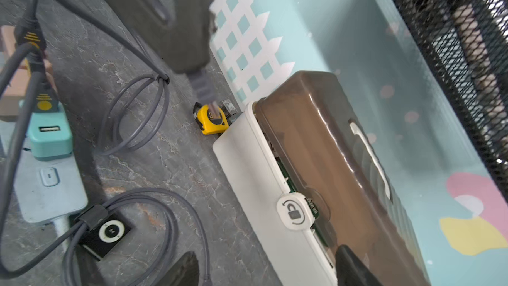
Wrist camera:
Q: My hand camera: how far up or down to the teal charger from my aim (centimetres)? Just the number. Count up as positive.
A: +3.2
